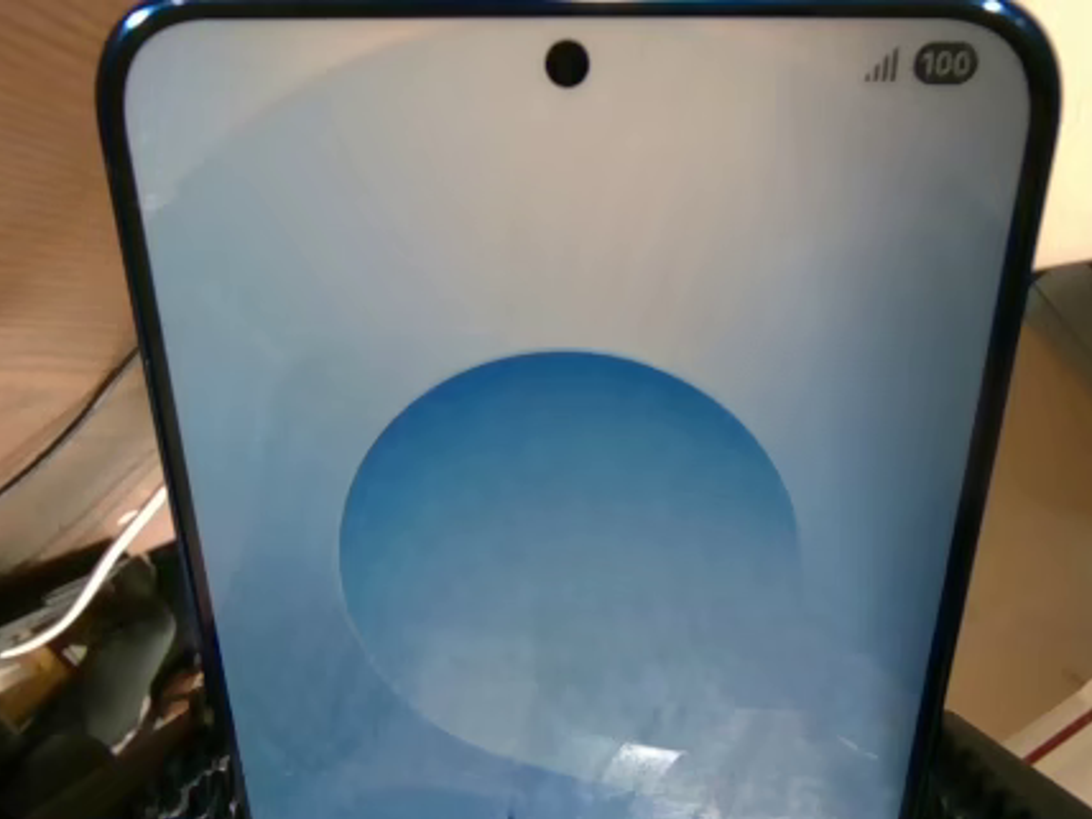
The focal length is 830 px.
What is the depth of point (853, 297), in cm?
6.6
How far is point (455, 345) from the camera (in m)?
0.068
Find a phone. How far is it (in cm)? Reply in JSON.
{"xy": [580, 256], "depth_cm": 6.6}
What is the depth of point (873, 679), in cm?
7.9
